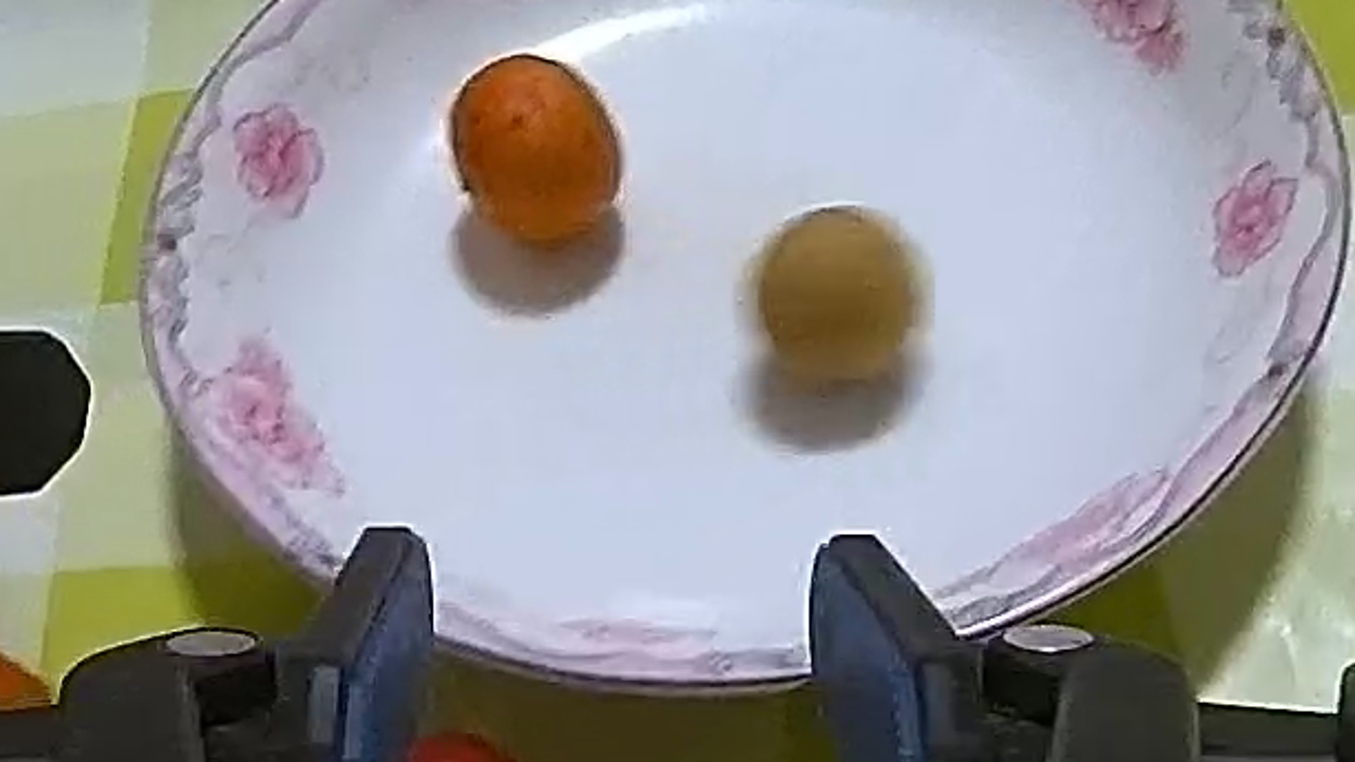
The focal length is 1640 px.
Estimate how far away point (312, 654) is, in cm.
10.6
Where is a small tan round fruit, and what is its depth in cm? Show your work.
Position in the image: (832, 288)
Opposite edges: (838, 208), (838, 383)
Apparent size = 383 - 208 = 175 px
Real size ~ 2.5 cm
Depth = focal length * real size / apparent size = 1640 * 2.5 / 175 = 23.4 cm
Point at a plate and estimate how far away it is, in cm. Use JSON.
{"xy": [953, 27], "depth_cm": 28.5}
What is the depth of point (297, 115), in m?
0.275
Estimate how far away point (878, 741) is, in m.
0.103
